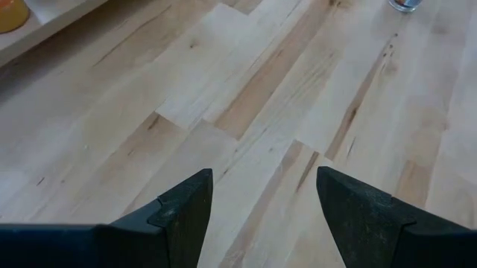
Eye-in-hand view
> Measure the sideways offset of the orange jar at pixel (17, 21) from the jaws. Report lengths in inches. Format: JSON Use signs: + is left.
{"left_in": 8.2}
> What is the forward (approach-axis) distance from the jaw tips to the orange jar at pixel (17, 21)? Report lengths in inches. Format: JSON
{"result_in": 5.4}
> As the gripper's camera sees it, which way, up or down, to aim at the orange jar at pixel (17, 21)? Format: JSON
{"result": "up"}
